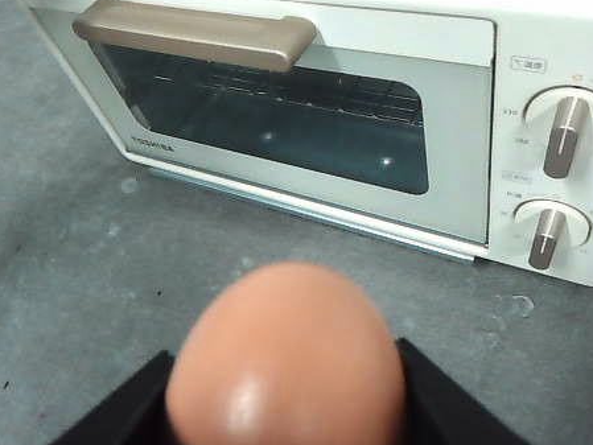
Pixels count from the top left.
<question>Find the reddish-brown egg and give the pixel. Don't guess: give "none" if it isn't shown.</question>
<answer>column 284, row 403</answer>
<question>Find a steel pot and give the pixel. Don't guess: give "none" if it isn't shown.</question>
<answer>none</answer>
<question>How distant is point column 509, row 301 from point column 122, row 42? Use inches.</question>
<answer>10.8</answer>
